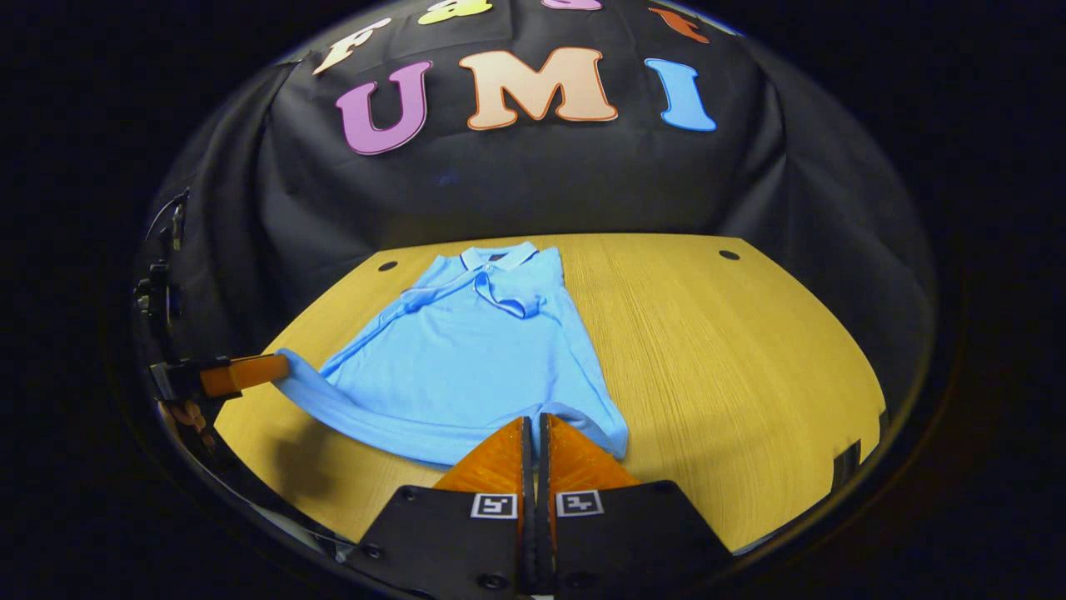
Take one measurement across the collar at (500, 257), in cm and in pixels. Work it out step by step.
Physical size ~ 15.2 cm
Edge pixels: (462, 262), (535, 253)
Size in pixels = sqrt((535 - 462)**2 + (262 - 253)**2) = 74 px
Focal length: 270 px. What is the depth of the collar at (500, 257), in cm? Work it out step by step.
Depth = focal length * physical size / size in pixels = 270 * 15.2 / 74 = 55.5 cm
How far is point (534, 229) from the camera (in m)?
0.658
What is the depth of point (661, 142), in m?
0.491
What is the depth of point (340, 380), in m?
0.279
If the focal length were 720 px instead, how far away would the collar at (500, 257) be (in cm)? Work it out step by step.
Depth = focal length * physical size / size in pixels = 720 * 15.2 / 74 = 147.9 cm
